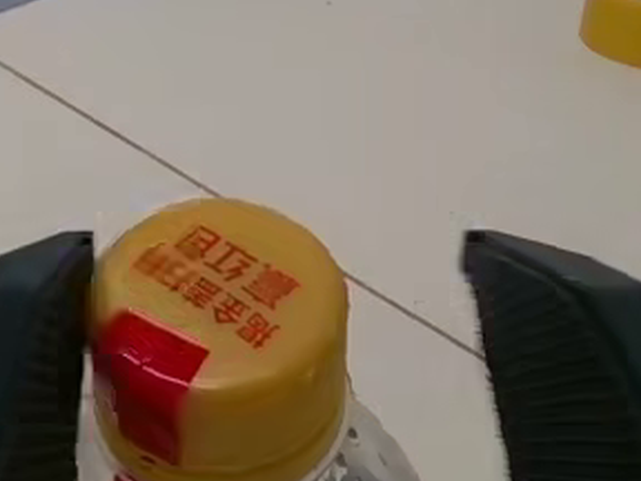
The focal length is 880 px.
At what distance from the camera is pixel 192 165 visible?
435 mm

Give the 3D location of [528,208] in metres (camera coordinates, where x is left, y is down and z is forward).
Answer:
(-0.091, -0.015, 0.408)

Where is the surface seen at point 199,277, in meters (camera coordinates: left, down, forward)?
(0.014, 0.004, 0.096)

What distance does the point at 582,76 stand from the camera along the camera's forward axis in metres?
0.508

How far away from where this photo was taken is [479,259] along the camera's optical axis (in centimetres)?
9.5

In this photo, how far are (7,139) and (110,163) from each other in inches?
2.67

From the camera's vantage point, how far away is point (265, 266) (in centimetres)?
9.9

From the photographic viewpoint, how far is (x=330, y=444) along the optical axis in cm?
10.2

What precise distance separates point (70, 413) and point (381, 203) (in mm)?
333

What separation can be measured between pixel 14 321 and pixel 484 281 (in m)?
0.048

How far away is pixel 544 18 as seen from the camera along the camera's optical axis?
565mm

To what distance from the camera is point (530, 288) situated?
8.9cm

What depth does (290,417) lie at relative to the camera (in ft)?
0.302

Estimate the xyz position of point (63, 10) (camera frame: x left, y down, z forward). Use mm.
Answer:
(188, -169, 611)

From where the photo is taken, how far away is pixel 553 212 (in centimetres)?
40.5
